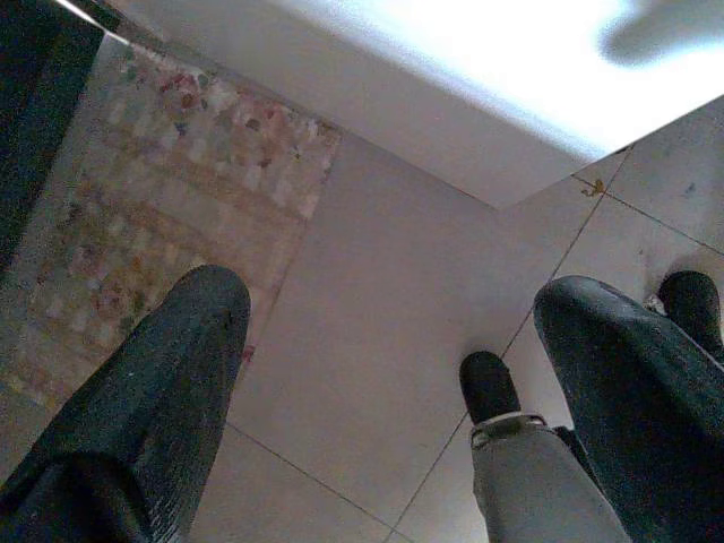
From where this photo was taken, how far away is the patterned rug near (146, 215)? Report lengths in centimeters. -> 71.3 centimeters
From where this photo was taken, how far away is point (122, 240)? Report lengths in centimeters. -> 72.2 centimeters
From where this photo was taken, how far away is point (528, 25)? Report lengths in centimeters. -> 16.0 centimeters
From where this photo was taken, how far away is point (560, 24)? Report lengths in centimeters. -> 15.0 centimeters
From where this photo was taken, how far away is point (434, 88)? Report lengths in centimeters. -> 27.3 centimeters
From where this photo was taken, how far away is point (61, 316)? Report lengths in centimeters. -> 74.6 centimeters
